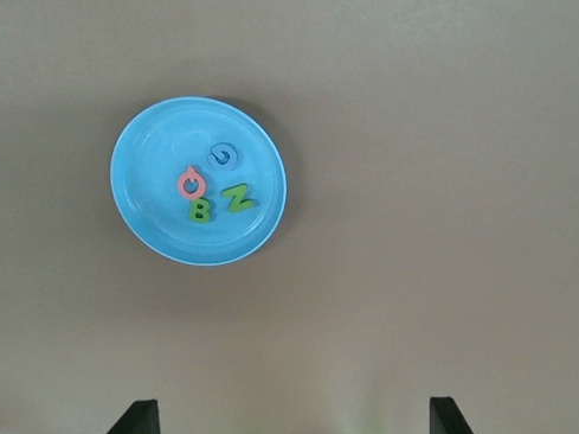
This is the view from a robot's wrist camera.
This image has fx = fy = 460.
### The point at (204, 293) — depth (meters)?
About 0.606 meters.

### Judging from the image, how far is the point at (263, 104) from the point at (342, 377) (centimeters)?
About 38.9 centimeters.

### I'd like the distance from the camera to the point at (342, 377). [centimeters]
About 64.3 centimeters.

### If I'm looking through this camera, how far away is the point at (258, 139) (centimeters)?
About 52.5 centimeters.

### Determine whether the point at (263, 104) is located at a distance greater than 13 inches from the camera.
Yes.

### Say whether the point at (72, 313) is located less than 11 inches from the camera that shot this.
No.

